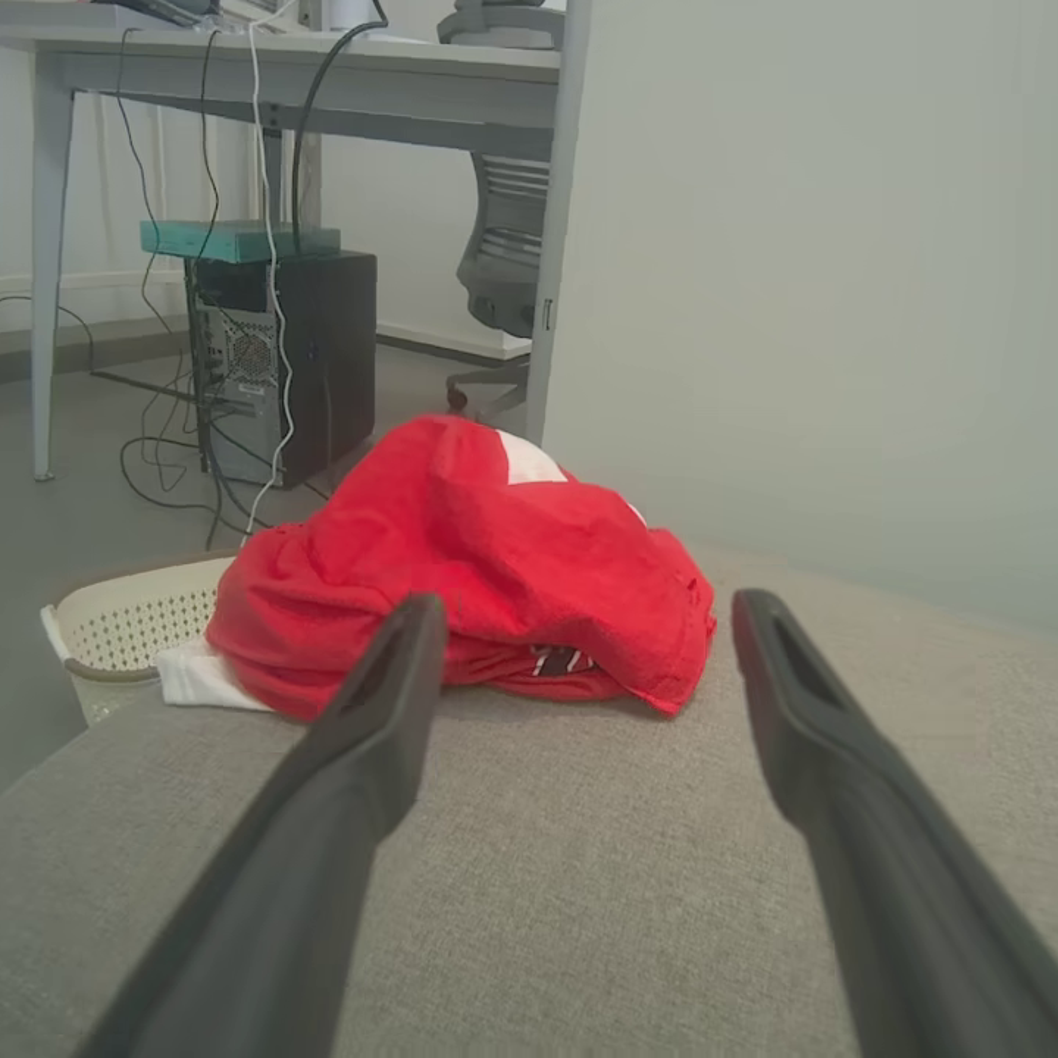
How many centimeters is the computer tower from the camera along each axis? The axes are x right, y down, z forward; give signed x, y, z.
(-57.2, -39.2, 144.5)
